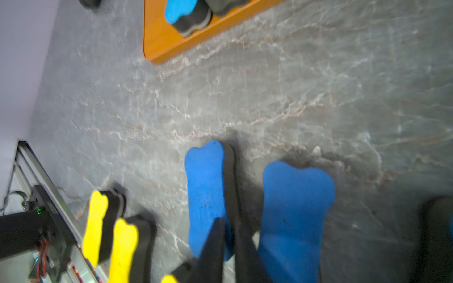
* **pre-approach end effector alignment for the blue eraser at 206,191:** 1.5 cm to the left and 1.2 cm up
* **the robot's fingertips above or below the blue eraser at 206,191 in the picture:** below
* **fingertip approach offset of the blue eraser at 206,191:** 1.6 cm
